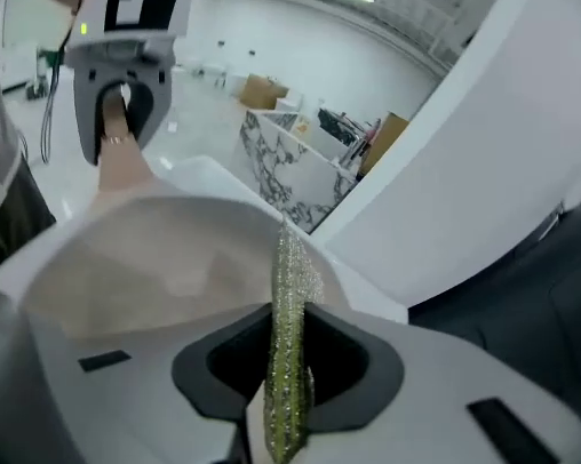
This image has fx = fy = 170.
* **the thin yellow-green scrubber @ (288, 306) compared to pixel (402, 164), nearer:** thin yellow-green scrubber @ (288, 306)
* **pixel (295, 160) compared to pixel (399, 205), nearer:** pixel (399, 205)
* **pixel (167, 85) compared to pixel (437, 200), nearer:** pixel (167, 85)
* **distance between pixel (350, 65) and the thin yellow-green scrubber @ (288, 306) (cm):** 412.4
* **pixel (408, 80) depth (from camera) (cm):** 211.8
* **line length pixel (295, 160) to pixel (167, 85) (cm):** 47.5
